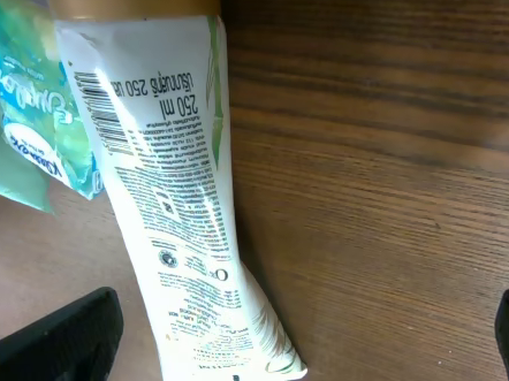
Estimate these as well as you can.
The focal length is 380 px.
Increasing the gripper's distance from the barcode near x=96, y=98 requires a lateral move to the right.
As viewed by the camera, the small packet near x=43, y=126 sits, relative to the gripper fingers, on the left.
